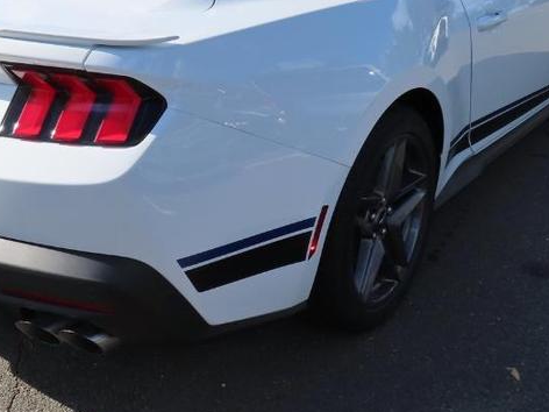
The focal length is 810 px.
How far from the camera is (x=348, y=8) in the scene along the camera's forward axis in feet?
8.19

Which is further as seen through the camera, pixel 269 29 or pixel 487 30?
pixel 487 30

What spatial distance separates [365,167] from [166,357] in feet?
3.09

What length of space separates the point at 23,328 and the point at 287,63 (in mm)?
1027

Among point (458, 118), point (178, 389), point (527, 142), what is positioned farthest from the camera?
point (527, 142)

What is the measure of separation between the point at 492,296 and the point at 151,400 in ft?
4.78

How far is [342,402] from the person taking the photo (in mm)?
2625

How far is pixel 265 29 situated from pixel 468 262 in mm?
1763

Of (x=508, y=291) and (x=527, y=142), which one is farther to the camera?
(x=527, y=142)

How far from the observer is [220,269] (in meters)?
2.17

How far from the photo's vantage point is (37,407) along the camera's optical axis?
252cm

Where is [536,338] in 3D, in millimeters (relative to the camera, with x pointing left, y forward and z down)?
(-929, 3022, 465)

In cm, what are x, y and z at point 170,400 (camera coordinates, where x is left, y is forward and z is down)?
(33, 259, 61)

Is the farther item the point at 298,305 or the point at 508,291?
the point at 508,291

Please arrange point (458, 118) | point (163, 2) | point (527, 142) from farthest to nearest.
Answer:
point (527, 142)
point (458, 118)
point (163, 2)

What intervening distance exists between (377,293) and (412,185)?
422mm

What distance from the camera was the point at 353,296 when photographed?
2.75 m

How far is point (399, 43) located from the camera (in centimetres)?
267

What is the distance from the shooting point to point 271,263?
90.9 inches

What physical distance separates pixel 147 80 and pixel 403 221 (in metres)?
1.37

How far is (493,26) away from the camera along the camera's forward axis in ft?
11.3

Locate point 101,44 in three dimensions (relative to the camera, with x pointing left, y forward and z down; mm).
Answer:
(413, 1891, -386)

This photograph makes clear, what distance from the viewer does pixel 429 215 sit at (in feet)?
10.7
